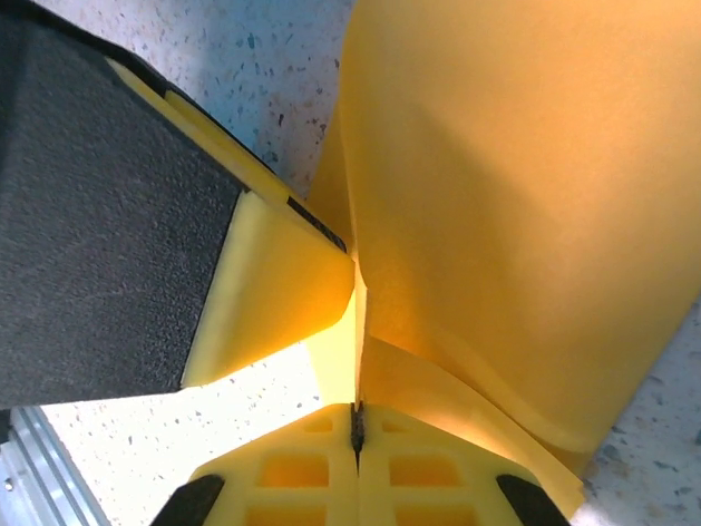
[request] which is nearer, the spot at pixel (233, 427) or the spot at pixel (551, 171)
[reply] The spot at pixel (551, 171).
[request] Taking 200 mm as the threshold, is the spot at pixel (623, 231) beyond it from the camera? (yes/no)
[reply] No.
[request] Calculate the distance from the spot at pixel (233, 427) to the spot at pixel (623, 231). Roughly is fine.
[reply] 143 mm.
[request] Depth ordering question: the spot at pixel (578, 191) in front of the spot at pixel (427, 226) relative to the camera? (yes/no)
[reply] Yes.
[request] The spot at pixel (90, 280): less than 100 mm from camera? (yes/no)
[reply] Yes.
